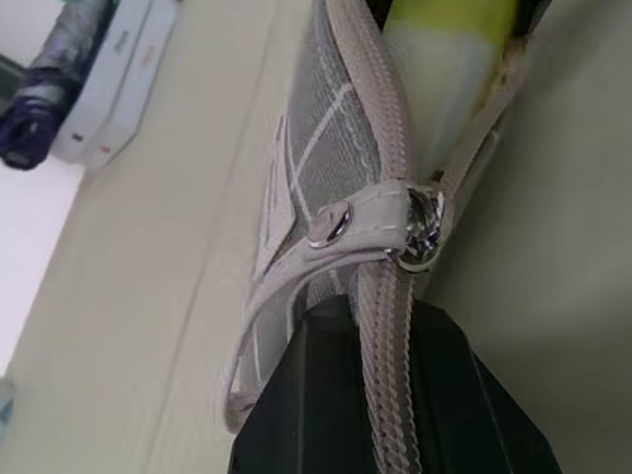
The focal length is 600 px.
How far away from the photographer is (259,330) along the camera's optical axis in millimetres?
103

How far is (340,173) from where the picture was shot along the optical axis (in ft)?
0.297

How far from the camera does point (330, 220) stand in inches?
3.26

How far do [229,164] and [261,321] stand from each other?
0.220 m

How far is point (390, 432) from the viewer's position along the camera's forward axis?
0.203ft

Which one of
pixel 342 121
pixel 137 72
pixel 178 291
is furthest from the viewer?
pixel 137 72

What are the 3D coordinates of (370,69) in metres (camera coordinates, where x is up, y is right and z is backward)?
(0.026, 0.008, -0.093)

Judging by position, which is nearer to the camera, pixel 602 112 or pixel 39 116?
pixel 602 112

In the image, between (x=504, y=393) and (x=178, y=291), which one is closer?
(x=504, y=393)

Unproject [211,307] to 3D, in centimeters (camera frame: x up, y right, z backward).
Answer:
(-3.1, -4.6, -26.2)

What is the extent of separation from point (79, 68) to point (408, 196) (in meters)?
0.546

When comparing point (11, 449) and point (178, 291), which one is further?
point (11, 449)

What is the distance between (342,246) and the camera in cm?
7.7

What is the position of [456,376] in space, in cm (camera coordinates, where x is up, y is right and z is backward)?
(-1.6, 1.6, -6.7)

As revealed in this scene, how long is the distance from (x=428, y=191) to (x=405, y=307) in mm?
15

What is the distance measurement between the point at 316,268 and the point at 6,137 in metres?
0.506

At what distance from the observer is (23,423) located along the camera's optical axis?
440 millimetres

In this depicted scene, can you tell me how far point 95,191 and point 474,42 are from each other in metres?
0.515

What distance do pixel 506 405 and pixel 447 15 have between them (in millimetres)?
74

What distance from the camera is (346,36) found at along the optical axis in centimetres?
9.9

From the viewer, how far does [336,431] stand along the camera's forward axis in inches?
2.41

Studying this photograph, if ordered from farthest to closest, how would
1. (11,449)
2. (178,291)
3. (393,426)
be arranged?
(11,449)
(178,291)
(393,426)

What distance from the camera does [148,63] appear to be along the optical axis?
1.823 feet
